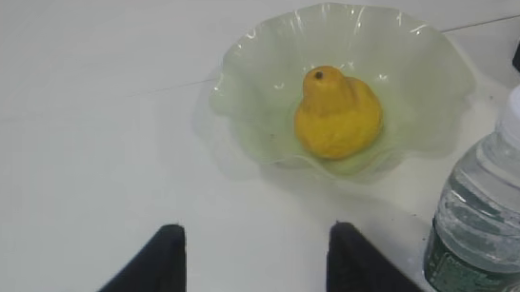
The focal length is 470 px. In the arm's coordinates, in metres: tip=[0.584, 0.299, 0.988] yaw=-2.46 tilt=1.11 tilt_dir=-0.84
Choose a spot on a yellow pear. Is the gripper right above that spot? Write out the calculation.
Yellow pear: at (337, 108)
Where the gripper would land: below the image
Offset right in the image ≈ 0.052 m
Offset up in the image ≈ 0.207 m
Image right, in the arm's axes = (cos(yaw), sin(yaw)) = (cos(-2.46), sin(-2.46)) = (-0.777, -0.630)
Image up, in the arm's axes = (-sin(yaw), cos(yaw)) = (0.630, -0.777)
Move = offset right * image right + offset up * image up = 0.052 * (-0.777, -0.630) + 0.207 * (0.630, -0.777) = (0.090, -0.194) m
Target = tip + move = (0.584, 0.299) + (0.090, -0.194) = (0.674, 0.105) m
Distance to move = sqrt(0.090^2 + (-0.194)^2) = 0.214 m
Lined up (within 0.02 m)? 0.214 >= 0.02, so no
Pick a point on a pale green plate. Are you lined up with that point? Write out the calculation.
Pale green plate: at (247, 97)
Where the gripper would land: below the image
Offset right in the image ≈ -0.024 m
Offset up in the image ≈ 0.271 m
Image right, in the arm's axes = (cos(yaw), sin(yaw)) = (cos(-2.46), sin(-2.46)) = (-0.777, -0.630)
Image up, in the arm's axes = (-sin(yaw), cos(yaw)) = (0.630, -0.777)
Move = offset right * image right + offset up * image up = -0.024 * (-0.777, -0.630) + 0.271 * (0.630, -0.777) = (0.189, -0.195) m
Target = tip + move = (0.584, 0.299) + (0.189, -0.195) = (0.773, 0.104) m
Distance to move = sqrt(0.189^2 + (-0.195)^2) = 0.272 m
Lined up (within 0.02 m)? 0.272 >= 0.02, so no
